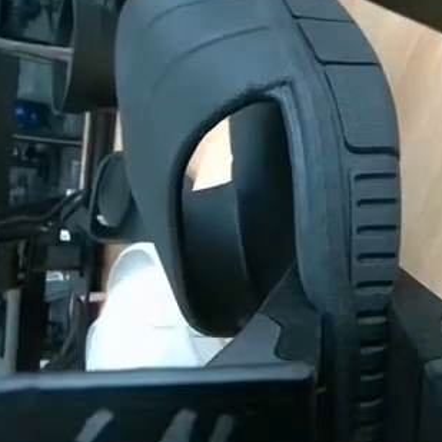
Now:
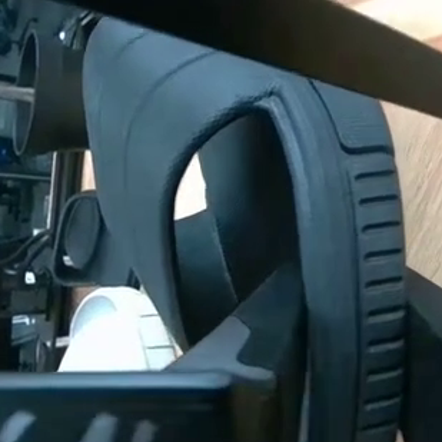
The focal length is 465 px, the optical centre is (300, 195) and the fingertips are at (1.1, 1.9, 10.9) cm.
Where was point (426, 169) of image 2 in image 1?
out of view
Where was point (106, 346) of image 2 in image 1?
[145, 297]
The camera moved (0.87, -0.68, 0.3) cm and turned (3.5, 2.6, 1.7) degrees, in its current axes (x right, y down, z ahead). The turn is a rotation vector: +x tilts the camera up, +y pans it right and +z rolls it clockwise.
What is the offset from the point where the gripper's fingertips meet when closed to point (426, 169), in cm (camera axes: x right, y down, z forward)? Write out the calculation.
Same point in image 1: out of view, so can't triangulate
Depth by eye ≈ 19.5 cm
Right of the camera = (x − centre x) × depth / focal length = (426 − 300) × 19.5 / 465 = 5.3 cm
Down from the camera = (y − centre y) × depth / focal length = (169 − 195) × 19.5 / 465 = -1.1 cm
From the fingertips = (right, down, depth) − fingertips = (5.3, -1.1, 19.5) − (1.1, 1.9, 10.9) = (4.2, -3.0, 8.6) cm
Would closing now pinch that exact spot? no
